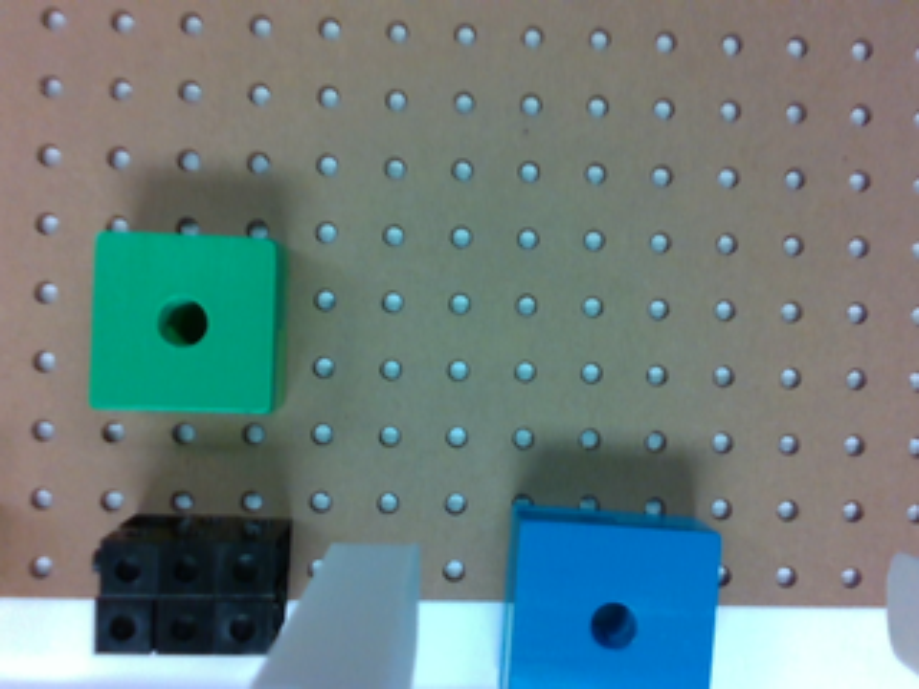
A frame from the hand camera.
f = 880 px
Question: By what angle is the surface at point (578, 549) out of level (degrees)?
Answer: 0

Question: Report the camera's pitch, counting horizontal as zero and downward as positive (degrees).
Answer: 88

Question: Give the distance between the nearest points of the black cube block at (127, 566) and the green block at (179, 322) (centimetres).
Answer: 4.2

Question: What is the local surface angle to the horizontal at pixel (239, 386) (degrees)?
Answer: 1

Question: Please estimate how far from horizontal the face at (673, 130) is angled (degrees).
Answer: 0

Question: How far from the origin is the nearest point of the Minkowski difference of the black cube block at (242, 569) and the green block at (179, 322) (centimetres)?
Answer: 4.3

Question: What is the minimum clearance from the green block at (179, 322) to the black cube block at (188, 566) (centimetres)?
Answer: 4.2

